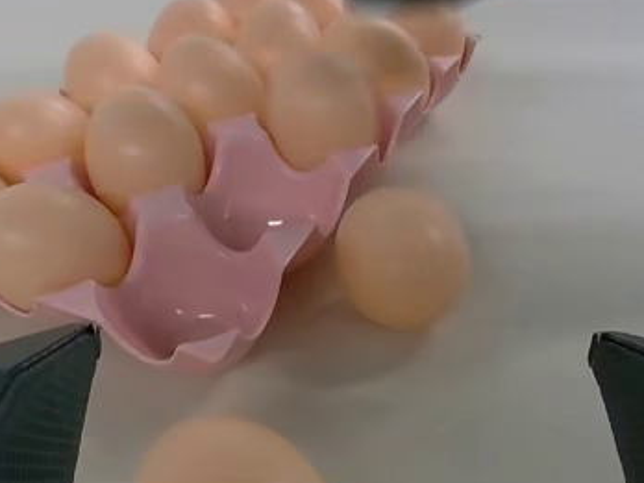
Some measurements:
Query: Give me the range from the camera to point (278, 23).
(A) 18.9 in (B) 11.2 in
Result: B
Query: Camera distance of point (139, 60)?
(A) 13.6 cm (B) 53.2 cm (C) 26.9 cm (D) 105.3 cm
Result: C
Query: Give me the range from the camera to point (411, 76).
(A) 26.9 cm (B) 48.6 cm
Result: A
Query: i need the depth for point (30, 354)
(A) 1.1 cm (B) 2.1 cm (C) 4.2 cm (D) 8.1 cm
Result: D
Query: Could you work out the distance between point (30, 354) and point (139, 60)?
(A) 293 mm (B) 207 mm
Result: B
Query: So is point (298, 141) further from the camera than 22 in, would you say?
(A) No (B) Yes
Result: A
